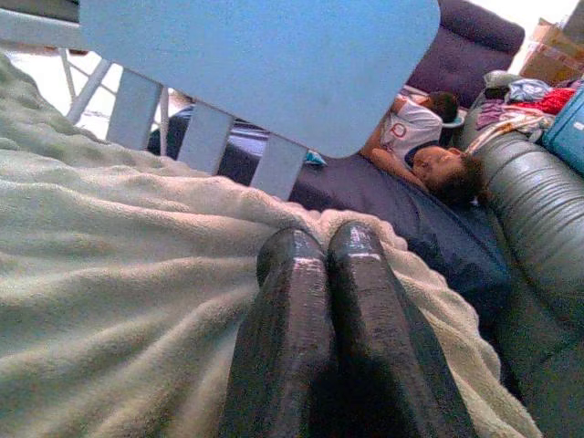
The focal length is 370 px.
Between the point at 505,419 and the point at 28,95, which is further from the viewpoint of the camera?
the point at 28,95

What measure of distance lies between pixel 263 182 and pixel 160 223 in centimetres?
31.9

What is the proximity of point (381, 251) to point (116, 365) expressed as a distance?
63mm

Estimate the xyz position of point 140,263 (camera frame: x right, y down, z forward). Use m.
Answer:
(-0.043, 0.013, 0.105)

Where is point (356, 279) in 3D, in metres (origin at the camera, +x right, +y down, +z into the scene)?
(0.012, 0.012, 0.071)

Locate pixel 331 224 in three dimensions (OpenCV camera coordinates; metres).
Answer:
(0.012, 0.002, 0.112)

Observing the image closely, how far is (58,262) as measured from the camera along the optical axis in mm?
97

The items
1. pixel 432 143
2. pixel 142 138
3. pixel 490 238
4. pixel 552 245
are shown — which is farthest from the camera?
pixel 432 143

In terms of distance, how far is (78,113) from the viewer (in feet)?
2.257

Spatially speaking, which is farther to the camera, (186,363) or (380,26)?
(380,26)

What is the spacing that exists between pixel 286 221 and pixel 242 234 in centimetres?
1.4

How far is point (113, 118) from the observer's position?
0.421 m

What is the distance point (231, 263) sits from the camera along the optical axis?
109 millimetres

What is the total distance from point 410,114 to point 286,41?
0.821 metres

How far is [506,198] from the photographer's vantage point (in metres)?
1.011

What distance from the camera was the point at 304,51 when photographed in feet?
1.237

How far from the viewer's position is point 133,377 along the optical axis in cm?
7.8

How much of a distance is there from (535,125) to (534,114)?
95mm

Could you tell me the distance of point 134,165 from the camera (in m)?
0.195

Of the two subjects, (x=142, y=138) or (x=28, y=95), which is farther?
(x=142, y=138)

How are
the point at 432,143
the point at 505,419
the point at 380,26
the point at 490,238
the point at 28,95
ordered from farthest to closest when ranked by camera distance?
1. the point at 432,143
2. the point at 490,238
3. the point at 380,26
4. the point at 28,95
5. the point at 505,419

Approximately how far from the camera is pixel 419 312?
0.067m
